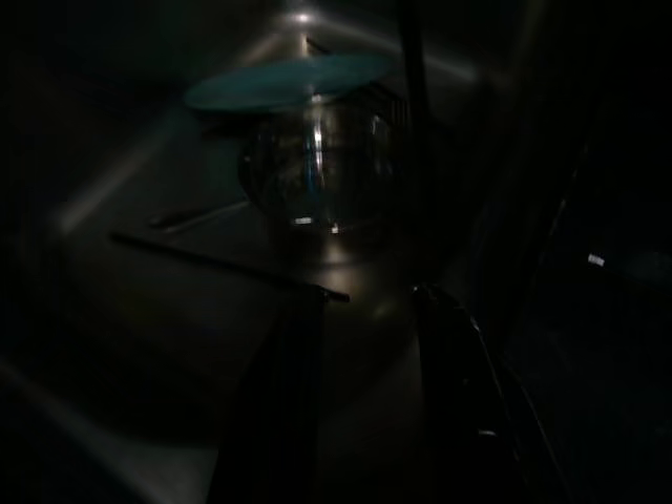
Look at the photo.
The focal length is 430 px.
the surface at (156, 192) vs the surface at (26, 228) closest: The surface at (26, 228).
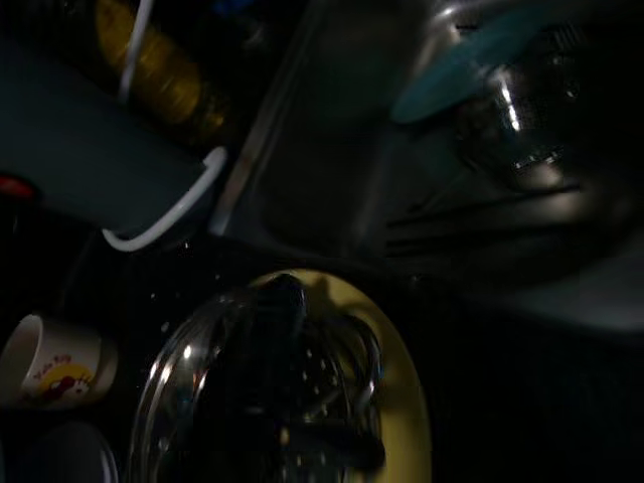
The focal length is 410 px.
the white cup located at (49, 361) vs the surface at (429, 41) closest: The white cup located at (49, 361).
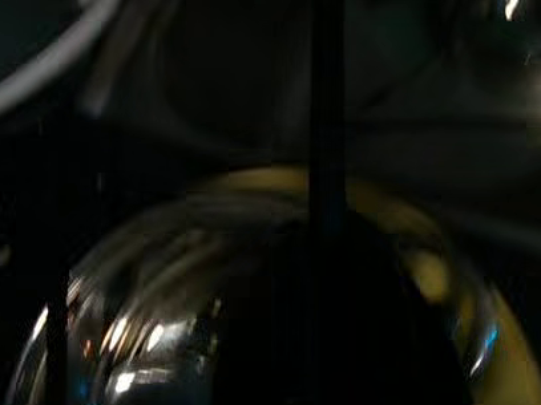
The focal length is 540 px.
the surface at (77, 48) vs the surface at (489, 235) closest: The surface at (489, 235).
